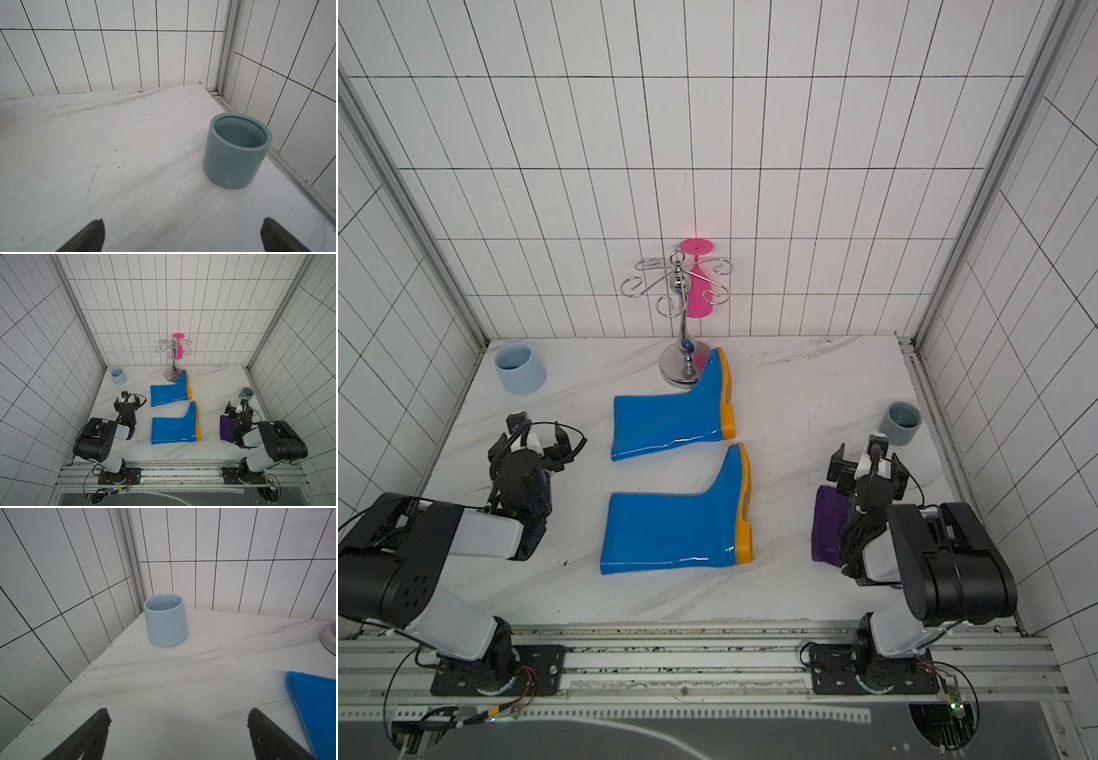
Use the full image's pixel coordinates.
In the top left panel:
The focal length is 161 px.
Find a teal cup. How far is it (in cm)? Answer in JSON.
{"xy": [236, 152], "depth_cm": 18.4}
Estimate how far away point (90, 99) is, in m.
0.407
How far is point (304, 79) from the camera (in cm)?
28.6
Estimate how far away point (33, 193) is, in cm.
20.4
